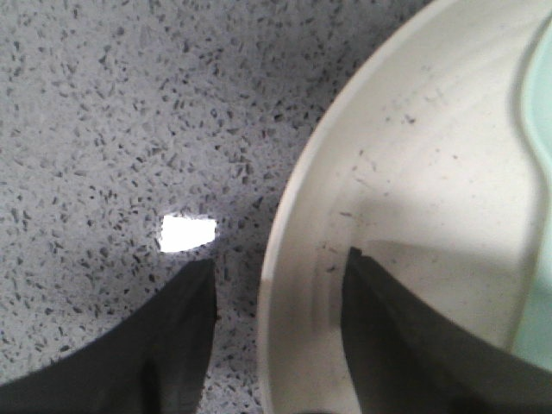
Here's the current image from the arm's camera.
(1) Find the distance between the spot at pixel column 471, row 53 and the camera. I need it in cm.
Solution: Roughly 11.6 cm.
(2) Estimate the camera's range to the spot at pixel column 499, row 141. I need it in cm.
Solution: The camera is 12.4 cm from the spot at pixel column 499, row 141.
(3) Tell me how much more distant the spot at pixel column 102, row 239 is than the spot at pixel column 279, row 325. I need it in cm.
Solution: Just about 2.5 cm.
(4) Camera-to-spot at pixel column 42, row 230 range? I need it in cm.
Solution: Estimated at 13.8 cm.
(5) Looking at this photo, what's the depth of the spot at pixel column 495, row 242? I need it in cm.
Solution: The depth is 12.6 cm.
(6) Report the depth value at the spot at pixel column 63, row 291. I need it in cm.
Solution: The spot at pixel column 63, row 291 sits about 13.9 cm away.
